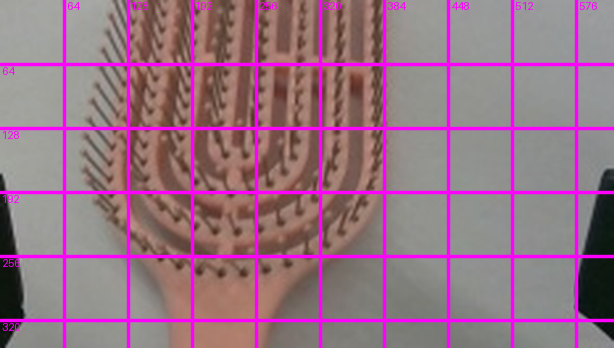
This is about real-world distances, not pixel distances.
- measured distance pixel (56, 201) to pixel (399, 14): 11.0 cm
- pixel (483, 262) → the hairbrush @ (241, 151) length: 6.7 cm
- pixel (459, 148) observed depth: 15.5 cm
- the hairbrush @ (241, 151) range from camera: 15.1 cm
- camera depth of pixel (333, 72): 16.2 cm
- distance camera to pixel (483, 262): 14.5 cm
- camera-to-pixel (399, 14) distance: 17.0 cm
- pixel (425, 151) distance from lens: 15.5 cm
